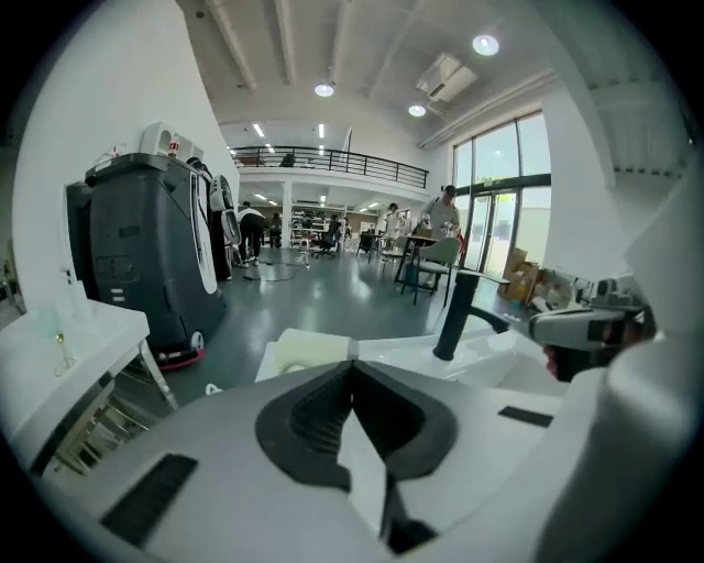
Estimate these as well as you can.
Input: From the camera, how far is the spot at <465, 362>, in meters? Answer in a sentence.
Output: The camera depth at the spot at <465, 362> is 0.28 m.
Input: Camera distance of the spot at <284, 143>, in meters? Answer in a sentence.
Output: The distance between the lens and the spot at <284, 143> is 6.26 m.
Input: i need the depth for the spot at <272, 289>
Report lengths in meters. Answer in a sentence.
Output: From where the picture was taken, the spot at <272, 289> is about 1.78 m away.
